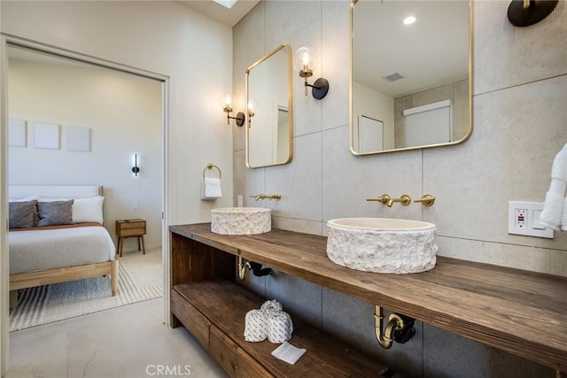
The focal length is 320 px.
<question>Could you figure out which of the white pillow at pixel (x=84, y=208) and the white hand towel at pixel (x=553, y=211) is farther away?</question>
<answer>the white pillow</answer>
